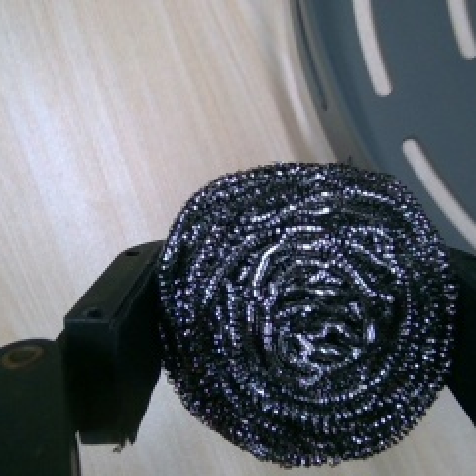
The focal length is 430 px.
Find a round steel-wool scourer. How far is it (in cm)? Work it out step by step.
Position in the image: (308, 288)
Endpoints: (160, 323), (453, 304)
Span in pixels = √((453 - 160)² + (323 - 304)²) = 294 px
True span ≈ 4.8 cm
Distance from the camera = focal length · true span / span in pixels = 430 · 4.8 / 294 = 7.0 cm
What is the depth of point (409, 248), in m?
0.068
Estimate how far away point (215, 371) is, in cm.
6.7
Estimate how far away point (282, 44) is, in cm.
18.9
